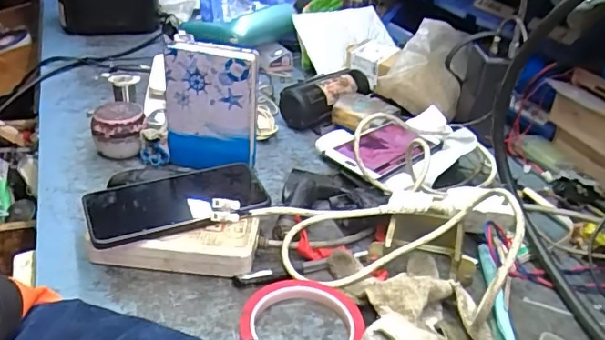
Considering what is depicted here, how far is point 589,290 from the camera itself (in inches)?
19.46

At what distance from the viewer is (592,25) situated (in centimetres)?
64.2

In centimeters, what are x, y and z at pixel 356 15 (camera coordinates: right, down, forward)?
(9.4, -26.9, 92.3)

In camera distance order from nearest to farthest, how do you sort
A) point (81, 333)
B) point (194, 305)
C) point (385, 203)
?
1. point (81, 333)
2. point (194, 305)
3. point (385, 203)

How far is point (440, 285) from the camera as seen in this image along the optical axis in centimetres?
44.9

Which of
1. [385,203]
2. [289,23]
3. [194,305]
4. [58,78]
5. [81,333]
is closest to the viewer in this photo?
[81,333]

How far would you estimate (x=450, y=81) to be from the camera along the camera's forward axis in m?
0.72

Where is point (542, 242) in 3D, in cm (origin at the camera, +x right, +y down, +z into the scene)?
(24.2, 7.3, 53.4)

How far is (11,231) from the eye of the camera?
64.8 cm

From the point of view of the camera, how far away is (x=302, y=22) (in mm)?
888

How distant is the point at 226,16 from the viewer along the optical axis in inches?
38.38

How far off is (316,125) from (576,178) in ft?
1.09

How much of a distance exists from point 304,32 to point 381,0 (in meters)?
0.24

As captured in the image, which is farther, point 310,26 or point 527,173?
point 310,26

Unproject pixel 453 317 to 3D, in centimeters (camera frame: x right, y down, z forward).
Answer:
(12.9, 12.6, 45.2)

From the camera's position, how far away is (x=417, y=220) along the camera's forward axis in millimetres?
509

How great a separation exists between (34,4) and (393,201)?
129.5 cm

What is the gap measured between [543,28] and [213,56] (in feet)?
1.04

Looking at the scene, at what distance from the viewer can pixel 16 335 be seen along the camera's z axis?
0.29m

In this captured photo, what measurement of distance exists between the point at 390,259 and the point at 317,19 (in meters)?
0.54

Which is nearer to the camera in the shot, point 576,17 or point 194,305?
point 194,305

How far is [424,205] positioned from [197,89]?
0.27 metres
